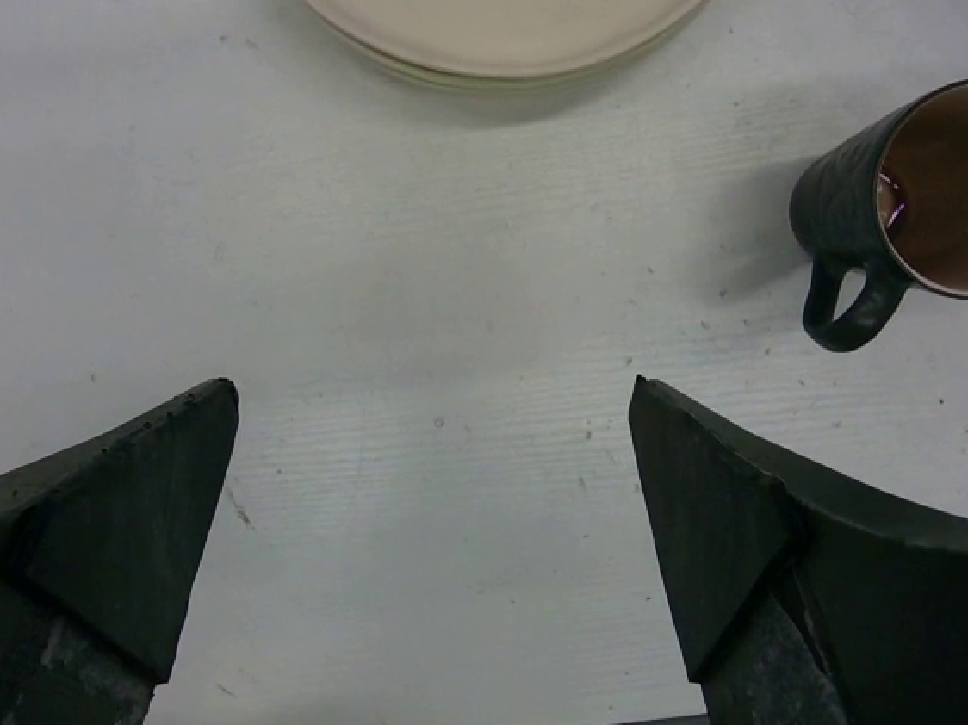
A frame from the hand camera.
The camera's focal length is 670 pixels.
Sideways move to line up with the brown mug at column 903, row 204, please. Report lengths in mm. A rough figure will do.
Answer:
right: 191
How far ahead along the tool axis is the brown mug at column 903, row 204 from the TCP? Report lengths in mm. A rough figure will do. Leave out the unit.
Answer:
136
